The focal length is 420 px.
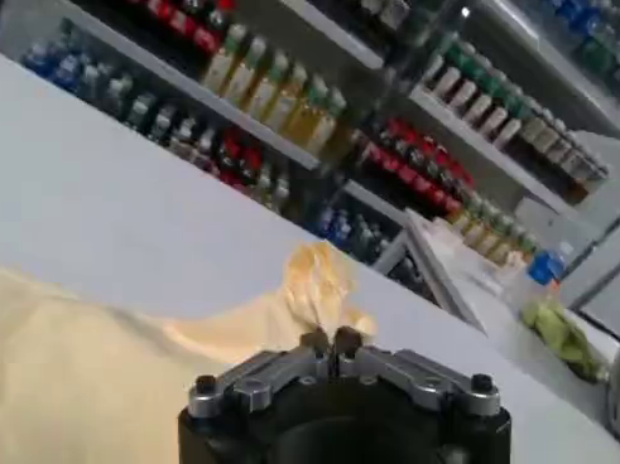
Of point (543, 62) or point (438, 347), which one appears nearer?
point (438, 347)

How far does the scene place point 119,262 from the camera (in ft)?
1.100

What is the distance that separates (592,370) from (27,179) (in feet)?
3.478

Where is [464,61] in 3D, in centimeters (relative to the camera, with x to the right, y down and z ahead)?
(48.1, -53.5, 130.9)

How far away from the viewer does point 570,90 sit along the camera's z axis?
1466 millimetres

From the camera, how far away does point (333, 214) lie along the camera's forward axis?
5.119 feet

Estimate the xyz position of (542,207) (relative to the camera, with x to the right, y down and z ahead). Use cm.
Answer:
(103.5, -10.9, 186.1)

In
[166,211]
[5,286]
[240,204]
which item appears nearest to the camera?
[5,286]

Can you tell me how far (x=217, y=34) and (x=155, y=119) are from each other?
30.8 centimetres

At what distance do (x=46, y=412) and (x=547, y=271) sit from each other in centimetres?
107.6

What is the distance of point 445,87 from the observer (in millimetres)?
1333

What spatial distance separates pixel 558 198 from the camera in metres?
1.549

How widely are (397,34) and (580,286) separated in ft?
7.397

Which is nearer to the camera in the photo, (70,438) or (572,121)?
(70,438)

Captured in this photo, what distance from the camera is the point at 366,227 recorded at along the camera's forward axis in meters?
1.566

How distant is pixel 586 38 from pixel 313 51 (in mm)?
893

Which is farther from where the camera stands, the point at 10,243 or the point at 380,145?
the point at 380,145

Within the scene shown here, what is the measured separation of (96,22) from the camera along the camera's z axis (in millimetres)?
1086

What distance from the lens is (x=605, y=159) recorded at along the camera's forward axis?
5.445 ft

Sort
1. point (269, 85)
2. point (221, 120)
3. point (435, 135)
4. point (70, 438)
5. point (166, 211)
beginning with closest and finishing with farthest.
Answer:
point (70, 438) < point (166, 211) < point (269, 85) < point (221, 120) < point (435, 135)

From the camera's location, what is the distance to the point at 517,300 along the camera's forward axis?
3.402 feet

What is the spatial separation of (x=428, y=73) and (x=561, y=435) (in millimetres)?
1042

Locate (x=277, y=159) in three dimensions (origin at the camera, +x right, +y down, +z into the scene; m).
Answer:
(-0.120, -0.262, 1.515)
